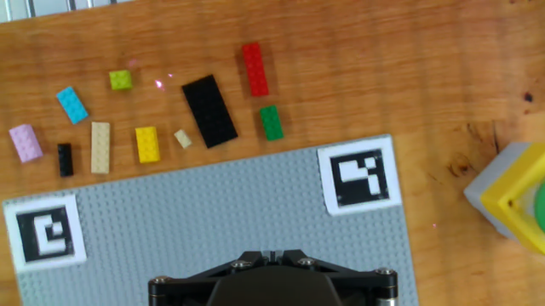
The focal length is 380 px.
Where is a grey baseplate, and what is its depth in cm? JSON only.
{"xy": [173, 222], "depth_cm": 37.5}
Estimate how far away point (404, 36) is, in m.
0.363
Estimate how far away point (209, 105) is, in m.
0.365
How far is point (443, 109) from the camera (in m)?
0.367
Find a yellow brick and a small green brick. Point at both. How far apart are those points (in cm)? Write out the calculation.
Yellow brick: at (146, 133), depth ≈ 36.1 cm
Small green brick: at (269, 111), depth ≈ 36.1 cm
Offset in the image plane ≈ 11.7 cm
Depth offset = 36.1 - 36.1 = 0.0 cm
Total distance = sqrt(offset in the image plane^2 + depth offset^2) = sqrt(11.7^2 + 0.0^2) = 11.7 cm
